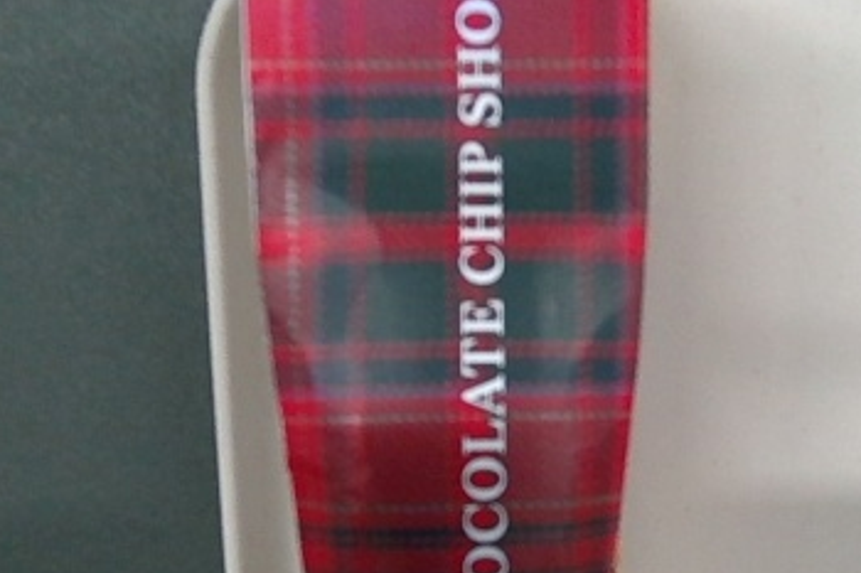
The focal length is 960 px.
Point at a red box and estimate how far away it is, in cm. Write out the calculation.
Pixel: (441, 286)
Opposite edges: (276, 381), (635, 381)
Span in the image = 635 - 276 = 359 px
True span ≈ 2.9 cm
Distance from the camera = focal length * true span / span in the image = 960 * 2.9 / 359 = 7.8 cm
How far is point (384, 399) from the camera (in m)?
0.075
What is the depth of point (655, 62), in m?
0.174
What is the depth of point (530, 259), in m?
0.074
